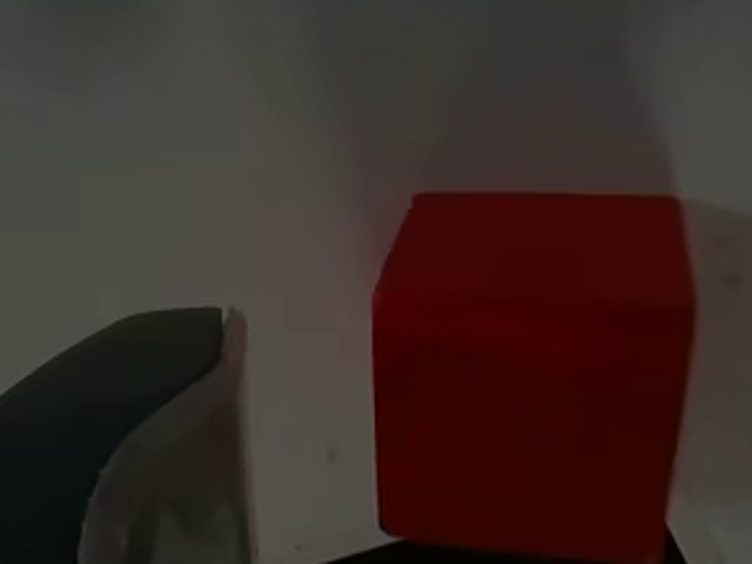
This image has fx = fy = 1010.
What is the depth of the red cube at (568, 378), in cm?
11.7
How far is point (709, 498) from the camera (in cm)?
17.7
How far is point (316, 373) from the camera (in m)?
0.19
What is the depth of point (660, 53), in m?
0.14
